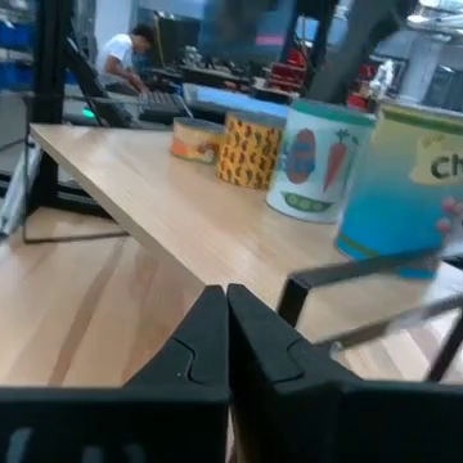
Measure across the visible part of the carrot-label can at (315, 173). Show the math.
Real size ~ 8.7 cm
Endpoints: (302, 219), (335, 105)
Size in pixels = sqrt((335 - 302)**2 + (219 - 105)**2) = 119 px
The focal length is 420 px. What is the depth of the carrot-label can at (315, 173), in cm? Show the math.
Depth = focal length * real size / size in pixels = 420 * 8.7 / 119 = 30.7 cm
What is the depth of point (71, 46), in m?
0.552
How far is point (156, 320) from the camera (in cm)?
42.5
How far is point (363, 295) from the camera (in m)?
0.228
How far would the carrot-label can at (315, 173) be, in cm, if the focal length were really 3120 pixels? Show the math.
Depth = focal length * real size / size in pixels = 3120 * 8.7 / 119 = 228.1 cm
